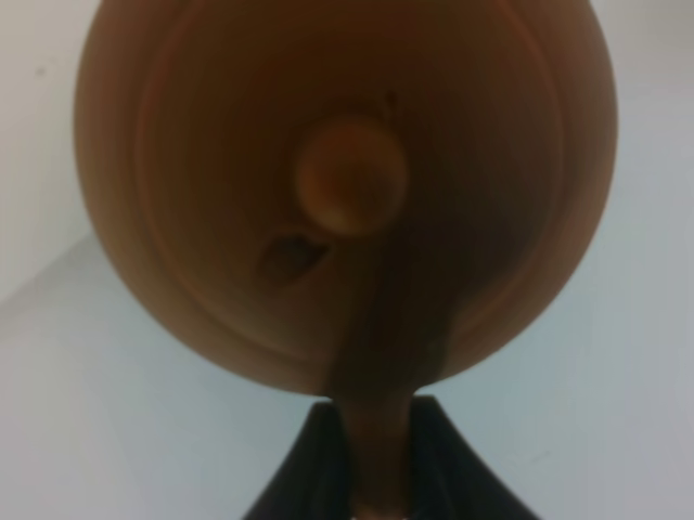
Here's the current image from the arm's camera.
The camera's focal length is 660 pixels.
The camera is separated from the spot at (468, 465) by 9 cm.
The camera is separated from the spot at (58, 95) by 28 cm.
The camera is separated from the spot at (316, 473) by 9 cm.
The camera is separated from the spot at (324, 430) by 10 cm.
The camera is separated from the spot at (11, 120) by 29 cm.
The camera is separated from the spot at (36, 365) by 32 cm.
